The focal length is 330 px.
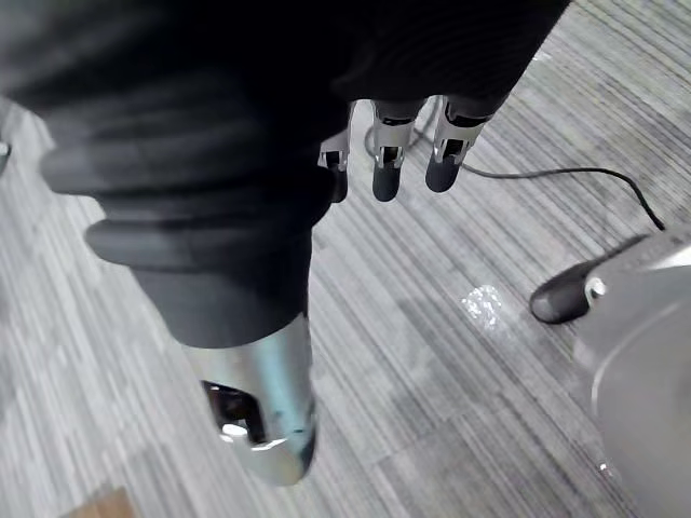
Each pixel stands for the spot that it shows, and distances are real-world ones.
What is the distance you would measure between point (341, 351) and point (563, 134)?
0.579m

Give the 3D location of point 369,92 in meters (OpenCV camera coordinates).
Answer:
(0.006, -0.033, 0.060)

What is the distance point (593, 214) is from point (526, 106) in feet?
0.777

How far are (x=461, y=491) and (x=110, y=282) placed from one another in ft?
3.995

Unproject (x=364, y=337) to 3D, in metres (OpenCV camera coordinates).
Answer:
(0.055, 0.139, 0.677)

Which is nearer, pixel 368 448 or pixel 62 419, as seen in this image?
pixel 368 448

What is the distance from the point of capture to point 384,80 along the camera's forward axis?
0.060 m

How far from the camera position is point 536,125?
59.4cm

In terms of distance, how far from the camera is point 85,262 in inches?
48.30

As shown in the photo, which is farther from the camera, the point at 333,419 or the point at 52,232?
the point at 52,232

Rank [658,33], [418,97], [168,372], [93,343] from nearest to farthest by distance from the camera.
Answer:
[418,97] → [658,33] → [168,372] → [93,343]

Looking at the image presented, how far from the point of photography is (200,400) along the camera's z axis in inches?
35.95

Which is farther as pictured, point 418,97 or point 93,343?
point 93,343

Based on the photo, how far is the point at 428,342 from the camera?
0.620 metres

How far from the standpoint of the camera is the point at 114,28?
34 millimetres

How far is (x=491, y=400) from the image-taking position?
570 mm

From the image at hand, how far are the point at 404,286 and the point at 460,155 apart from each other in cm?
50.3

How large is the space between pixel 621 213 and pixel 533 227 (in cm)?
11.9

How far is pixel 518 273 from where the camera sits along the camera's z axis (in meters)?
0.560

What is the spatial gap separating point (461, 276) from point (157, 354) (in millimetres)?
924

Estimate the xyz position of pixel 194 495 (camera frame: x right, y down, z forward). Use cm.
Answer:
(-40.6, 64.2, 92.6)

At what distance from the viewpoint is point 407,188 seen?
647 mm

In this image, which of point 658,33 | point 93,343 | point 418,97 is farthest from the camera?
point 93,343
